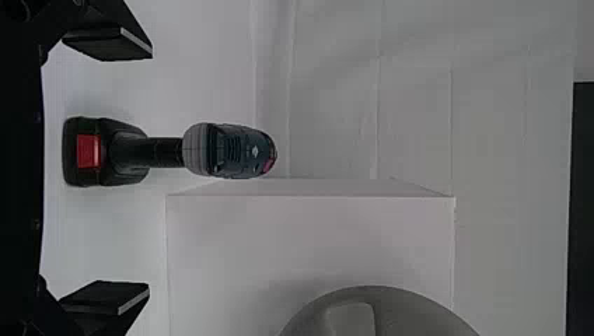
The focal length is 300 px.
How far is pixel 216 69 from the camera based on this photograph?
0.656 metres

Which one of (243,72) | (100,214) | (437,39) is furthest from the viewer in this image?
(437,39)

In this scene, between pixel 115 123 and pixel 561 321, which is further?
pixel 561 321

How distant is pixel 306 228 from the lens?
420 mm

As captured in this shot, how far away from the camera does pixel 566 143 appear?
3.058 feet

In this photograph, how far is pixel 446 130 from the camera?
3.129ft

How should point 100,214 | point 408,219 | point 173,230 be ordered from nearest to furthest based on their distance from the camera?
1. point 100,214
2. point 408,219
3. point 173,230

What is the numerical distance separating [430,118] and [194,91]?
0.738m

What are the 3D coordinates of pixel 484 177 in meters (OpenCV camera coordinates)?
(0.594, 0.022, 0.950)

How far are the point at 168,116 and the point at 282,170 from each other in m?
0.570

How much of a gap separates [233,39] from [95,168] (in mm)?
605

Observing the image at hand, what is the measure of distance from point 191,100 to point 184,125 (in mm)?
56

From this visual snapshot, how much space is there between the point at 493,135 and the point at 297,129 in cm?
61.9

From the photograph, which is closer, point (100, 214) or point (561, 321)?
point (100, 214)

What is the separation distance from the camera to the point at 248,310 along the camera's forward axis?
43.2cm

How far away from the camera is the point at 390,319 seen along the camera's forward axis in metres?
0.329

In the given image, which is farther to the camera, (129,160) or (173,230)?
(173,230)

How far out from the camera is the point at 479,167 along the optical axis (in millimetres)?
950

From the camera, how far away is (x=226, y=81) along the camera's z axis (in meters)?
0.717

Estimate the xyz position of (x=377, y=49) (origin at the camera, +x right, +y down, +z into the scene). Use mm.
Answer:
(260, -385, 963)

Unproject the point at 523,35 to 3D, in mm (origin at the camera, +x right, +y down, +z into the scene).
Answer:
(703, -417, 928)

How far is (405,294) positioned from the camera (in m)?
0.344

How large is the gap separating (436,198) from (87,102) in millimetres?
422
